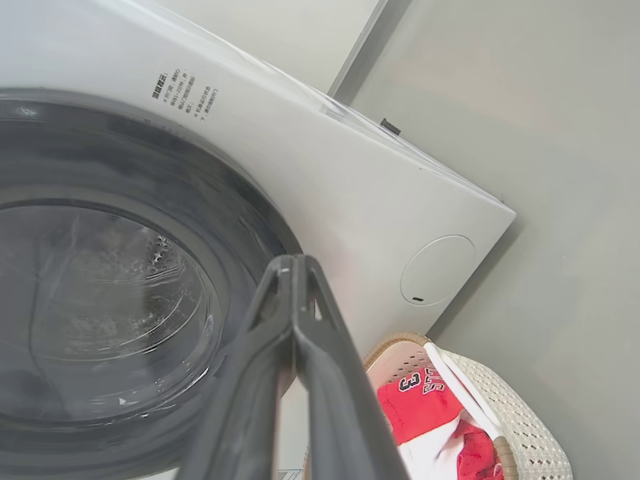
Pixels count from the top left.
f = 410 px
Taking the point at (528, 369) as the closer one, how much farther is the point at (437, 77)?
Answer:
Around 0.341 metres, I think.
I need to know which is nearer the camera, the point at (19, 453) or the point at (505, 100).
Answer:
Should be the point at (19, 453).
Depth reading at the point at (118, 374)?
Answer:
I'd say 0.500 metres.
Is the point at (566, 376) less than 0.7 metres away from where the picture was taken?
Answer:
yes
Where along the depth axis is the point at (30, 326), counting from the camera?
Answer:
0.440 metres, roughly.
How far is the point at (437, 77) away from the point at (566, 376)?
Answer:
Estimated: 0.612 metres.
